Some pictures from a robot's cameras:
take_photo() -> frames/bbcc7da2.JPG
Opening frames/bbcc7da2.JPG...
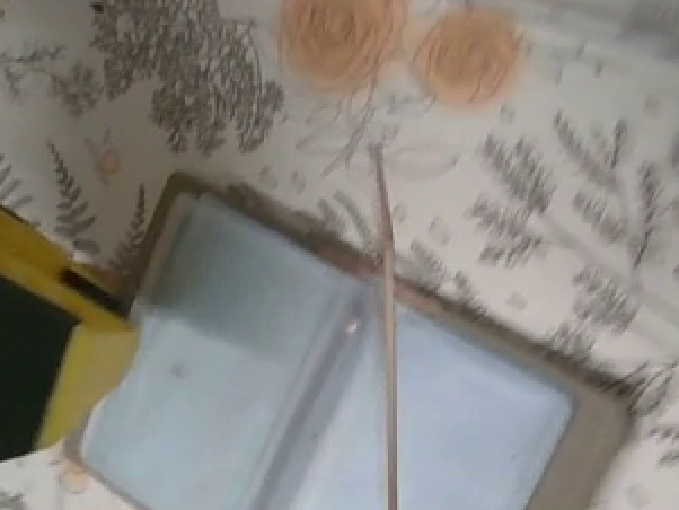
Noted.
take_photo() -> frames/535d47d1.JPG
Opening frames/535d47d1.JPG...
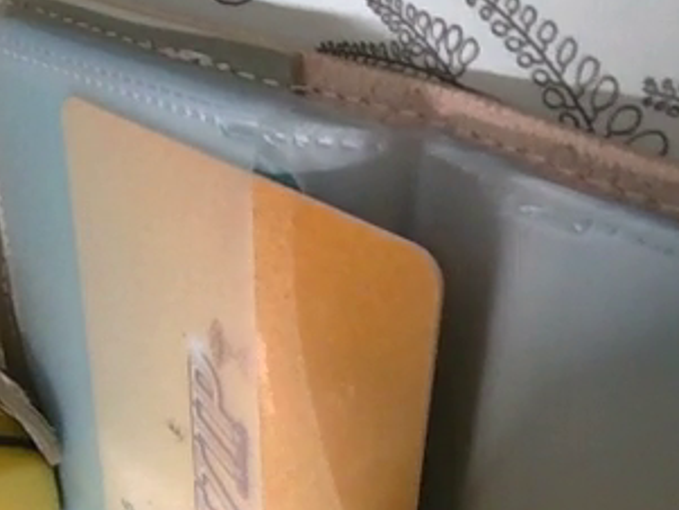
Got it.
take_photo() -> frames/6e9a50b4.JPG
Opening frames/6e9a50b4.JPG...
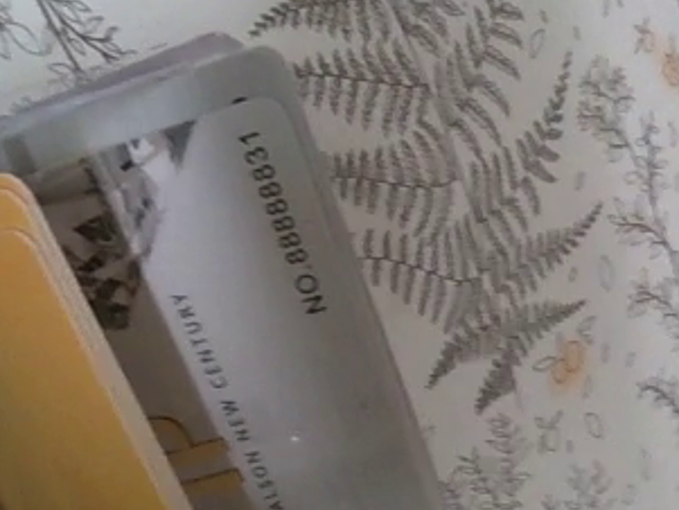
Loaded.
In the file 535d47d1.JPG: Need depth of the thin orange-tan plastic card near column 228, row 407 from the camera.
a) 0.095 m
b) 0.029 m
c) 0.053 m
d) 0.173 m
a
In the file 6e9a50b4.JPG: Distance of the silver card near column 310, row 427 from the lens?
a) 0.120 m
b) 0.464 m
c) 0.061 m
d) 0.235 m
a
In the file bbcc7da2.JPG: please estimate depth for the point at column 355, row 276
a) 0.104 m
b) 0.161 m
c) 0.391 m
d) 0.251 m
d
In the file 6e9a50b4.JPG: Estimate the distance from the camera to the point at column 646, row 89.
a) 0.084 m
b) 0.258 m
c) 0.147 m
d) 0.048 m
b
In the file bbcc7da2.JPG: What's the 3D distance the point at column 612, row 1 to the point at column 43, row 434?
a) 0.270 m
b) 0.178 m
b
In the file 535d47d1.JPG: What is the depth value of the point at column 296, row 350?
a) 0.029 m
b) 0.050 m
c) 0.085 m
c
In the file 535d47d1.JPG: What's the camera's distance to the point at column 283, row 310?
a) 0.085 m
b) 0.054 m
a
